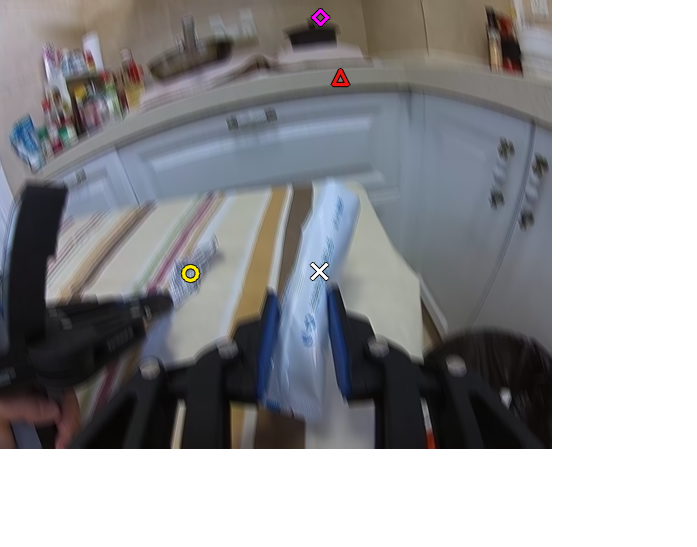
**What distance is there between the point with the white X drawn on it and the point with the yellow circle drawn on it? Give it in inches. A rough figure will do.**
Roughly 6 inches.

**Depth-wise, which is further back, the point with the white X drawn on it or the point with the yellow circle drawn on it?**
That would be the point with the yellow circle drawn on it.

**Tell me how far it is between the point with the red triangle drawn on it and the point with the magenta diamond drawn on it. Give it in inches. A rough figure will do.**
Straight line: 26 inches.

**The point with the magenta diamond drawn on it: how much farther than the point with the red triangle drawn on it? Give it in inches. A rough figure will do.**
The gap is 13 inches.

